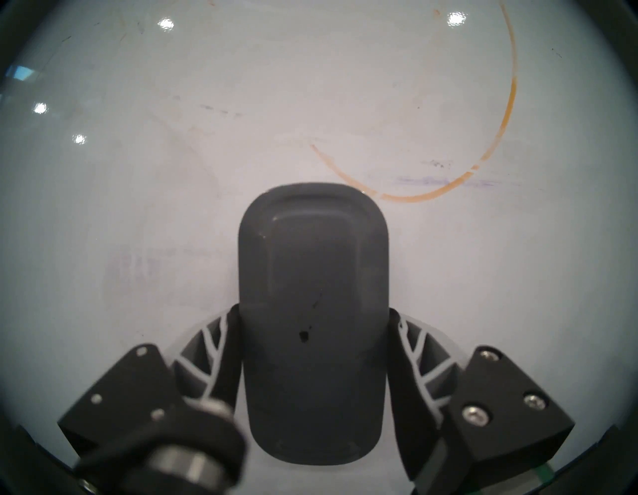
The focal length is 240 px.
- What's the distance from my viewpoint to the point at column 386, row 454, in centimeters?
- 13.5 centimeters.
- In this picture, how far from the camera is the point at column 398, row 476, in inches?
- I'd estimate 5.4 inches.
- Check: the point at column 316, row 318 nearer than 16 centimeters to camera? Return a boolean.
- True
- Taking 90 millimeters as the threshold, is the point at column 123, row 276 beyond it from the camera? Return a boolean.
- True
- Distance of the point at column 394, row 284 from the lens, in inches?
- 4.7 inches or so.
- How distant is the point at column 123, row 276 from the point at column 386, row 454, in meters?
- ~0.192 meters
